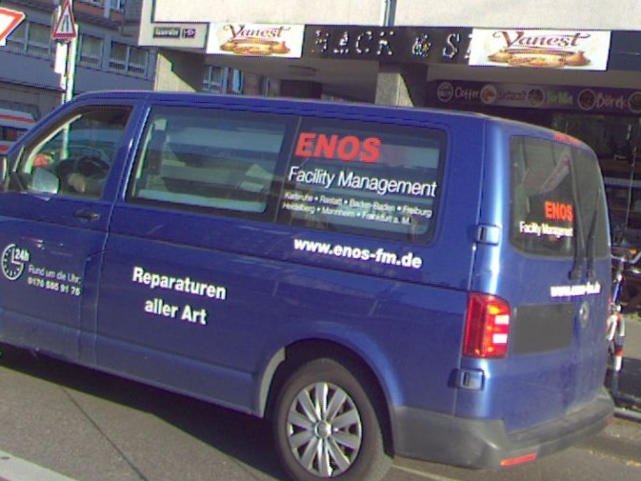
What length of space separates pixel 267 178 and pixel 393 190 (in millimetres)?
1062

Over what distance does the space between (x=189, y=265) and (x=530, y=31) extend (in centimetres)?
847

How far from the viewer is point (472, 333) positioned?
4270 millimetres

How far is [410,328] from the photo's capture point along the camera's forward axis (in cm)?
438

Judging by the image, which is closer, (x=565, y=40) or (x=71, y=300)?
(x=71, y=300)

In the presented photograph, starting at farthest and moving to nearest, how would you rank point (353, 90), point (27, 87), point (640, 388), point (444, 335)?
point (27, 87) > point (353, 90) > point (640, 388) > point (444, 335)

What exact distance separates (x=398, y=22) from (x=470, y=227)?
32.1 feet

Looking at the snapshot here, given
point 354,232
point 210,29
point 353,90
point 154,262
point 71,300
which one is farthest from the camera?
point 353,90

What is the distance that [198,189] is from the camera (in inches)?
233

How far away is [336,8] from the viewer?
46.8ft

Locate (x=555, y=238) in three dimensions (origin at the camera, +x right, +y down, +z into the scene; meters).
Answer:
(1.21, -0.01, 4.74)

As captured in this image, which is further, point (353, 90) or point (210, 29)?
point (353, 90)

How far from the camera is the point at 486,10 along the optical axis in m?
12.7

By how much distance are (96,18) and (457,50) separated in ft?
143

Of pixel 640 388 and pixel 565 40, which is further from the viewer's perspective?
pixel 565 40

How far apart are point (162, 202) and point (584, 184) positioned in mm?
2369

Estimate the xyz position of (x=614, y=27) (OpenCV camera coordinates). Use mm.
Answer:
(3765, -2621, 11630)

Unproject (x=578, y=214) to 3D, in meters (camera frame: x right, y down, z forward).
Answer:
(1.35, -0.13, 4.80)

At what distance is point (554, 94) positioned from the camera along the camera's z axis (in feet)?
48.7

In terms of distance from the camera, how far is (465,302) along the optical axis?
168 inches

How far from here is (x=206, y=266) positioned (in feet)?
16.7

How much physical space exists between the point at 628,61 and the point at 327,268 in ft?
26.8

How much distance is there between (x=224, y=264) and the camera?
501 cm
